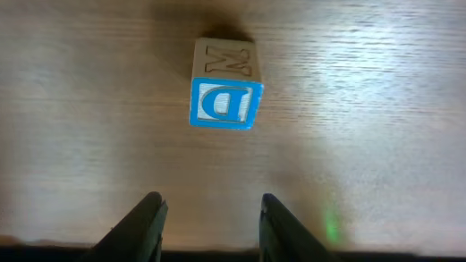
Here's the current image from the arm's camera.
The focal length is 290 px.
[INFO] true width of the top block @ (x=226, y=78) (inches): 1.1
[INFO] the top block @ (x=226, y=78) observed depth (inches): 4.7
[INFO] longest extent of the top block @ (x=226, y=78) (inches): 1.6
